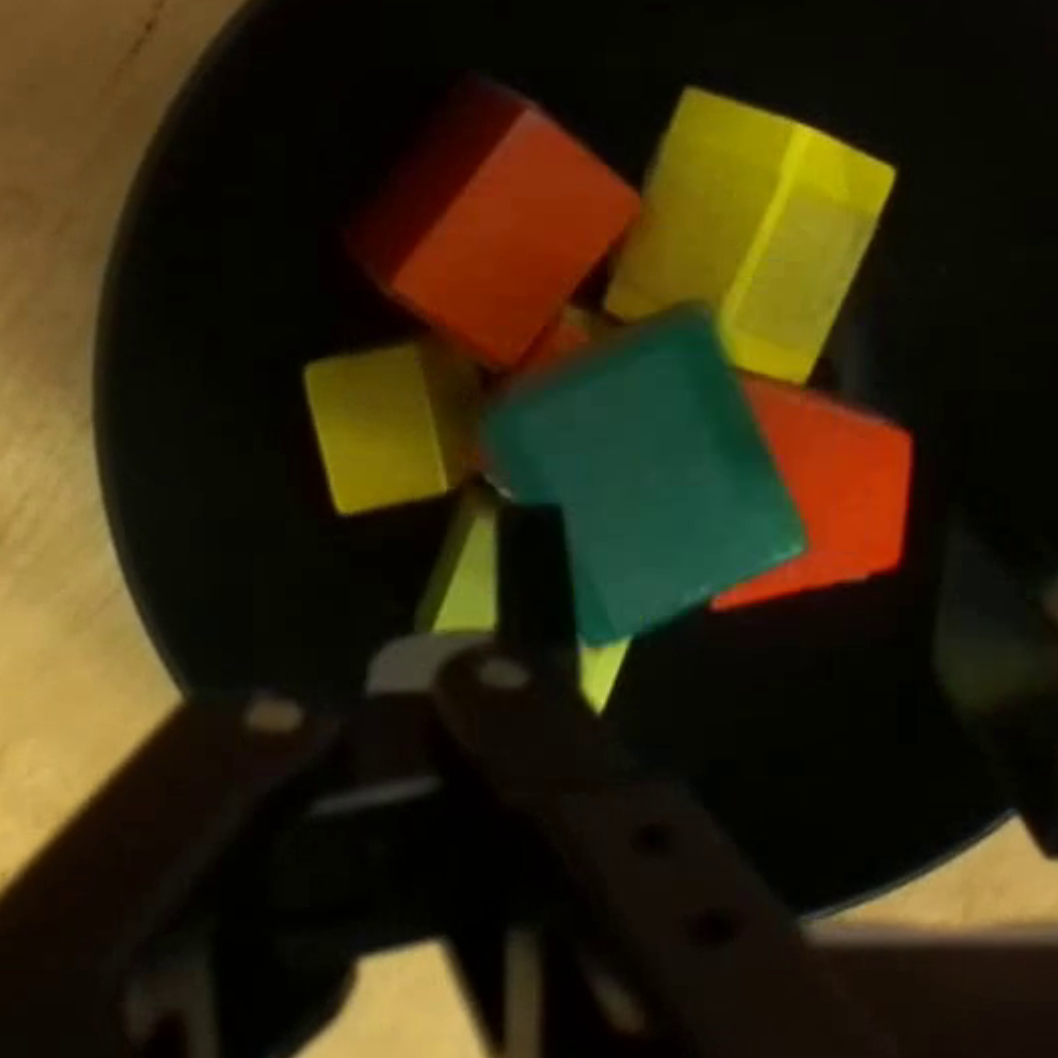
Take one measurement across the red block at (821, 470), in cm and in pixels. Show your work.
Real size ~ 3.4 cm
Edges: (806, 592), (831, 398)
Size in pixels = sqrt((831 - 806)**2 + (592 - 398)**2) = 196 px
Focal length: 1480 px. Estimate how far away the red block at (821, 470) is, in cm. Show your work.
Distance from the camera = focal length * real size / size in pixels = 1480 * 3.4 / 196 = 25.7 cm
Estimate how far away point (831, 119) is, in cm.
26.3
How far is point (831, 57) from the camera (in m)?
0.254
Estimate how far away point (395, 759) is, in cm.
12.1
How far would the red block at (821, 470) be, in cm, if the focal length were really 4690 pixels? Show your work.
Distance from the camera = focal length * real size / size in pixels = 4690 * 3.4 / 196 = 81.4 cm
